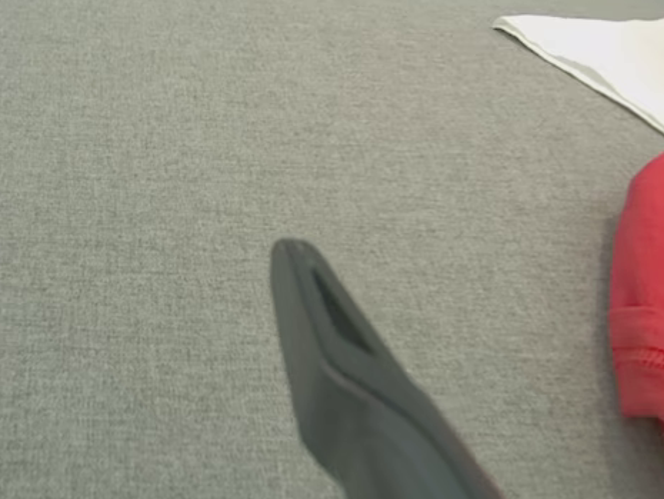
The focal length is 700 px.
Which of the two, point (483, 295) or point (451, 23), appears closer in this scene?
point (483, 295)

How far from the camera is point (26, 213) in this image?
20.4cm

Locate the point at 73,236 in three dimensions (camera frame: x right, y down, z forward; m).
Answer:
(-0.077, -0.004, 0.203)

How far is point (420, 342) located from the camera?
211 millimetres

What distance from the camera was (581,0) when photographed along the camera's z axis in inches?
17.20

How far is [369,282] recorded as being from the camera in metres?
0.221

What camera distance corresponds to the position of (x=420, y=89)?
0.313 metres

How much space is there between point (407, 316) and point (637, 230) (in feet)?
0.239

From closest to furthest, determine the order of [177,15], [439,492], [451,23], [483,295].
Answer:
[439,492]
[483,295]
[177,15]
[451,23]

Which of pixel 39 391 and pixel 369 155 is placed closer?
pixel 39 391

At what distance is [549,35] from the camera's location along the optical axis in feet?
1.241

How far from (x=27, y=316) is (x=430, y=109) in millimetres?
186

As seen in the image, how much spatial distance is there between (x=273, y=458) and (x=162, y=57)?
184 mm

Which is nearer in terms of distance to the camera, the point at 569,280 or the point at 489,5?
the point at 569,280

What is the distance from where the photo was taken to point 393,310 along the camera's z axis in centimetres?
21.7

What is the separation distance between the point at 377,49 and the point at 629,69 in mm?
115

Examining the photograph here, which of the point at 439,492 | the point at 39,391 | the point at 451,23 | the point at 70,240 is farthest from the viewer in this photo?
the point at 451,23

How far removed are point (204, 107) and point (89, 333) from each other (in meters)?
0.117

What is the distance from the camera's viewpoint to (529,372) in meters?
0.215

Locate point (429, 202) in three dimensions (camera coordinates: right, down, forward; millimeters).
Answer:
(31, -16, 256)

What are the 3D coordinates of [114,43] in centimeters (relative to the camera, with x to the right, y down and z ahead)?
(-9.1, -9.0, 29.1)

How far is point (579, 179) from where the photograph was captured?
0.287m
